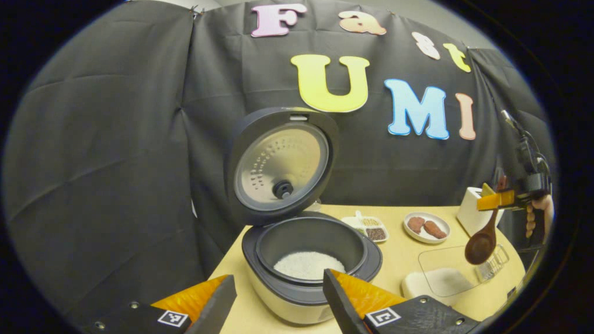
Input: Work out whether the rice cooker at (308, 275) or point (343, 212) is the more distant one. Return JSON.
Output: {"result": "point (343, 212)"}
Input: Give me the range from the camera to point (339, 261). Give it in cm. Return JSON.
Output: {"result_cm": 38}
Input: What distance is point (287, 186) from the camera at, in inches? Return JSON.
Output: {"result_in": 15}
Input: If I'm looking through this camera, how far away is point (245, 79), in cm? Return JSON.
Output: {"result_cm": 74}
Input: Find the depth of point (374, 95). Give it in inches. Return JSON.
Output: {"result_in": 29}
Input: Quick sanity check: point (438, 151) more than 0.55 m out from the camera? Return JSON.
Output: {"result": true}
